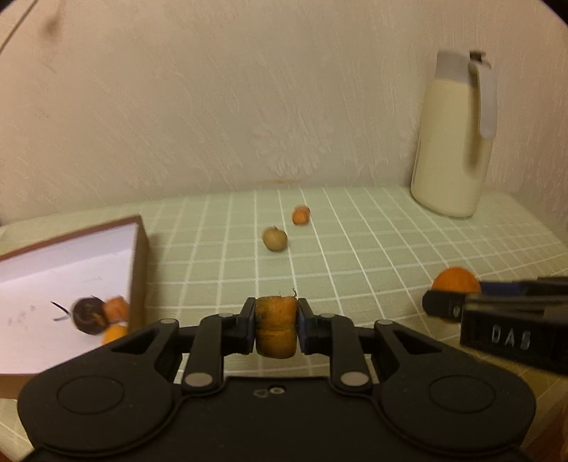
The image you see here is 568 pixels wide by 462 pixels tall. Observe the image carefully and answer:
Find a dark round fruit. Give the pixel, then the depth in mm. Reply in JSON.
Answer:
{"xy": [87, 315], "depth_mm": 188}

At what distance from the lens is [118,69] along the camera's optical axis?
30.5 centimetres

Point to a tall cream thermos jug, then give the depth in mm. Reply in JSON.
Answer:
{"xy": [453, 142], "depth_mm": 302}

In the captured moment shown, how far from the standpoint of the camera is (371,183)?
0.470 metres

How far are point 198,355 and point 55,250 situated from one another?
0.335 m

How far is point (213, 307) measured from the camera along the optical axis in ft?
0.770

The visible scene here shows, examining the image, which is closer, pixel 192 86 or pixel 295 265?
pixel 295 265

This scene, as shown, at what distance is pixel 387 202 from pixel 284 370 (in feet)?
1.048

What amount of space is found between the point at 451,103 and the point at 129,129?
0.507 m

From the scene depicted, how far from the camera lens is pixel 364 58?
1.111 ft

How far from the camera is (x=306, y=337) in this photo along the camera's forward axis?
0.099 metres

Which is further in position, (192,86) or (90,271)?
(192,86)

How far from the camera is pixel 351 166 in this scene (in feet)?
1.471

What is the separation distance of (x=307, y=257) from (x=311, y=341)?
19.6cm

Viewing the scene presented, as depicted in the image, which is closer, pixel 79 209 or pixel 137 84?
pixel 137 84

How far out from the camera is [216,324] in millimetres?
92

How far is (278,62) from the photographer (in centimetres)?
33.9

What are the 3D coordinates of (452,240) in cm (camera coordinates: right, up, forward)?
(24.3, 0.1, 31.3)

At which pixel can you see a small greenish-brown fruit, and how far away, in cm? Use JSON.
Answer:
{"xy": [274, 239], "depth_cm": 28.9}

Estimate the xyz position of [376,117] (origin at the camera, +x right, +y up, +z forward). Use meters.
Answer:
(0.167, 0.211, 0.399)
